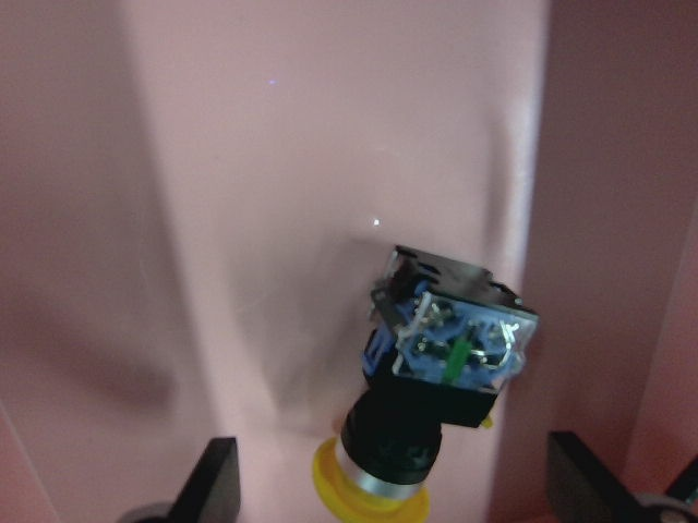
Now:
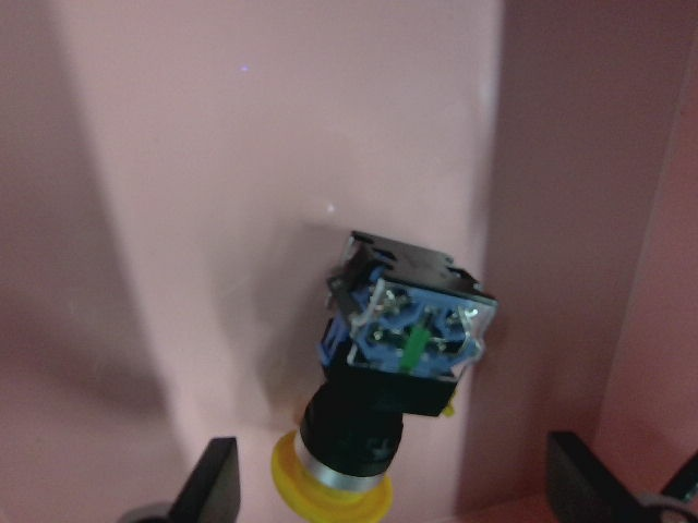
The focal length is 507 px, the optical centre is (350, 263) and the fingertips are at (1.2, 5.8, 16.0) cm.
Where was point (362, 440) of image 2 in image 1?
[403, 449]
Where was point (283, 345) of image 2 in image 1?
[323, 354]
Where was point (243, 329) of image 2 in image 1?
[286, 338]
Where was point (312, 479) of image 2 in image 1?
[353, 486]
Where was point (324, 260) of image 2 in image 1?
[367, 273]
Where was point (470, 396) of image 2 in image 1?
[505, 408]
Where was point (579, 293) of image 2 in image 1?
[615, 309]
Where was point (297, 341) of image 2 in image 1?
[338, 351]
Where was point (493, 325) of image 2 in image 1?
[534, 339]
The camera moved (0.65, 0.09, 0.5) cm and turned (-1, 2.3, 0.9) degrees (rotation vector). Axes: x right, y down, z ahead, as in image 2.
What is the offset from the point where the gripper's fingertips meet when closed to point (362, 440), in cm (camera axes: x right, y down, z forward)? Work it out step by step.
Match in image 1: (403, 449)
Lens distortion: small
Without the rotation = (403, 449) rotated by (1, -2.3, -0.9) degrees = (385, 438)
Parallax in x = 385 - 362 = 23 px
Pixels from centre = 385 - 350 = 35 px
Depth = (focal length × move right - pixels from centre × move ahead) / parallax = (507 × 0.65 - 35 × 0.5) / 23 = (329.55 - 17.5) / 23 = 312.05 / 23 = 13.6 cm
Right of the camera = (x - centre x) × depth / focal length = (362 - 350) × 13.6 / 507 = 0.3 cm
Down from the camera = (y - centre y) × depth / focal length = (440 - 263) × 13.6 / 507 = 4.7 cm
Offset = (right, down, depth) - fingertips = (0.3, 4.7, 13.6) - (1.2, 5.8, 16.0) = (-0.9, -1.1, -2.4) cm
Would the fingertips close on that exact spot? maybe
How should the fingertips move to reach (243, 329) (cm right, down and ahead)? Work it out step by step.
Match in image 1: (286, 338)
Lens distortion: small
Without the rotation = (286, 338) rotated by (1, -2.3, -0.9) degrees = (267, 331)
Parallax in x = 267 - 243 = 24 px
Pixels from centre = 267 - 350 = -83 px
Depth = (focal length × move right - pixels from centre × move ahead) / parallax = (507 × 0.65 - (-83) × 0.5) / 24 = (329.55 - (-41.5)) / 24 = 371.05 / 24 = 15.5 cm
Right of the camera = (x - centre x) × depth / focal length = (243 - 350) × 15.5 / 507 = -3.3 cm
Down from the camera = (y - centre y) × depth / focal length = (329 - 263) × 15.5 / 507 = 2.0 cm
Offset = (right, down, depth) - fingertips = (-3.3, 2.0, 15.5) - (1.2, 5.8, 16.0) = (-4.5, -3.8, -0.5) cm
Would the fingertips close on that exact spot? no
